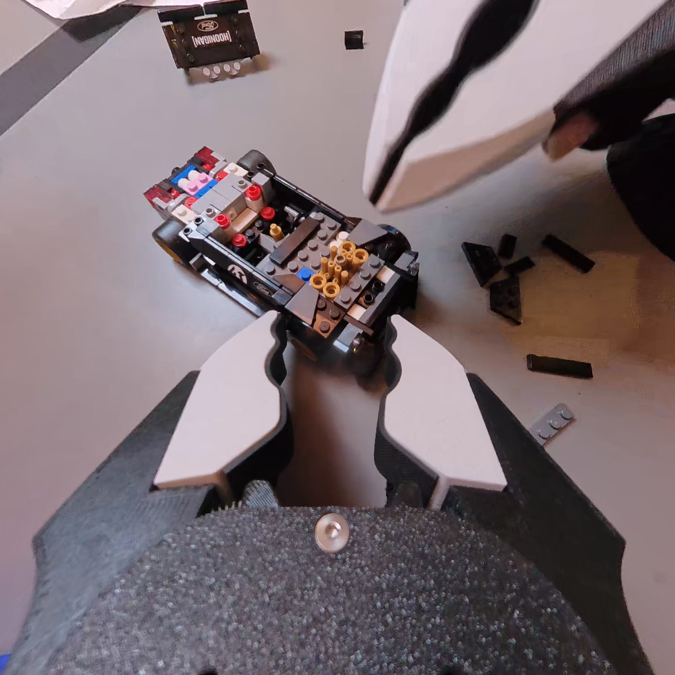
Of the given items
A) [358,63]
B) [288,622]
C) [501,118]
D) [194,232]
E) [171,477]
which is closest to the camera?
[288,622]

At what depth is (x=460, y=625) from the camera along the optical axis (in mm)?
40

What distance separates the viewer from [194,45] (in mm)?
212

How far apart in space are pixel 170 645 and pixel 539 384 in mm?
171

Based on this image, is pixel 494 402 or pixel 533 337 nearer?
pixel 494 402

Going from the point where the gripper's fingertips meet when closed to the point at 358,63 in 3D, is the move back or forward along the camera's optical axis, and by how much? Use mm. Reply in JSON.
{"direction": "forward", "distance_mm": 96}

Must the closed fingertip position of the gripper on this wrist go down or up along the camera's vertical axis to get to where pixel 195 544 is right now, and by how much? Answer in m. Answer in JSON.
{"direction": "down", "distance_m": 0.044}

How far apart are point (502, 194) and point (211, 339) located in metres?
0.210

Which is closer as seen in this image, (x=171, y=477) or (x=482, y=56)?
(x=171, y=477)

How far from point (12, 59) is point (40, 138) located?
103 millimetres

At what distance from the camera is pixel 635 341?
15.9cm

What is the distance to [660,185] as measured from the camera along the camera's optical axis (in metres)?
0.179

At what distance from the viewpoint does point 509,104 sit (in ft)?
0.262

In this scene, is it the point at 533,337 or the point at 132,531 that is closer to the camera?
the point at 132,531

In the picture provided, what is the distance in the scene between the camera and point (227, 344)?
0.102 m

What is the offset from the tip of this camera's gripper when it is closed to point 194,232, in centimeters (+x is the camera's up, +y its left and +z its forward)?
(4.4, 7.2, 0.1)

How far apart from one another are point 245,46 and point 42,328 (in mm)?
248

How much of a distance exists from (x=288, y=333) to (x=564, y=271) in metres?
0.171

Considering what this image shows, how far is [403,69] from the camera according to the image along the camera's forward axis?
0.090 meters

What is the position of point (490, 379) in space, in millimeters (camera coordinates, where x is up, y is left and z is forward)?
(-22, -81, 150)

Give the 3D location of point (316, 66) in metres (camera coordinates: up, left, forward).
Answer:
(0.226, 0.017, 0.236)

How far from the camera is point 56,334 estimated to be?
0.502 feet

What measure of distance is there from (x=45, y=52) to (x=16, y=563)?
0.366 m

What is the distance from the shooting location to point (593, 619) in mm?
43

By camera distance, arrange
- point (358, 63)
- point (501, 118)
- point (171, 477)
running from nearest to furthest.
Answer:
point (171, 477)
point (501, 118)
point (358, 63)

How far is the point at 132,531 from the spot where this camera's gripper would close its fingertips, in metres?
0.108

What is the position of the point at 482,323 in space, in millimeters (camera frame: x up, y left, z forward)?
(8, -82, 161)
